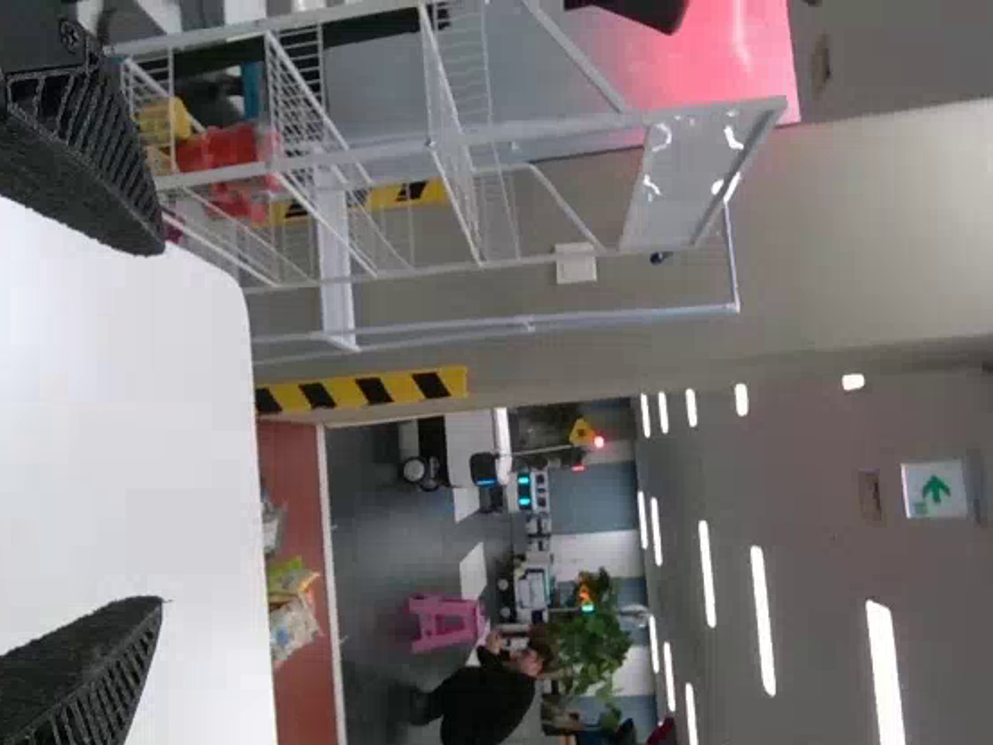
[INFO] sensor-to-white sign located at (x=934, y=483) distance (centimeters): 280
[INFO] the white sign located at (x=934, y=483) span across (centimeters): 25
